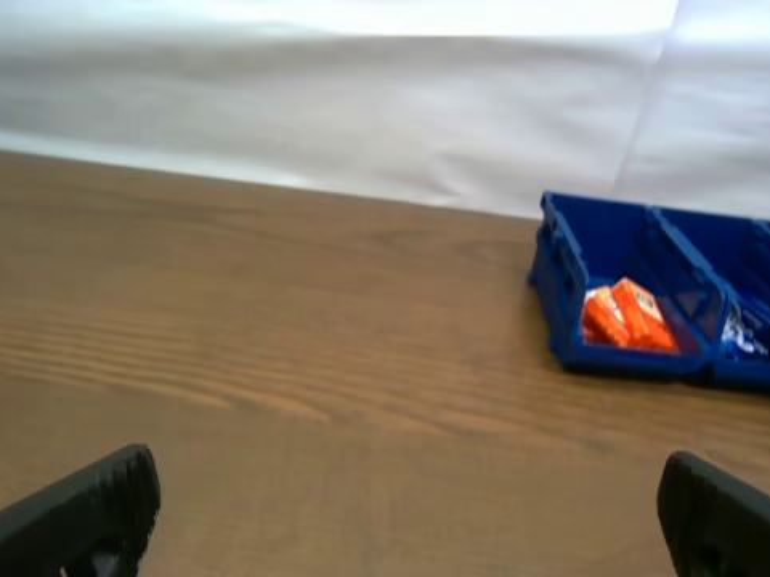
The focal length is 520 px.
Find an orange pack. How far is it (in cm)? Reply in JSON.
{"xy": [650, 330], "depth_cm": 37.4}
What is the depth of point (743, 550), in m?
0.068
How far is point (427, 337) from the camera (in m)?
0.402
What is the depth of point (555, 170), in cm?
57.4
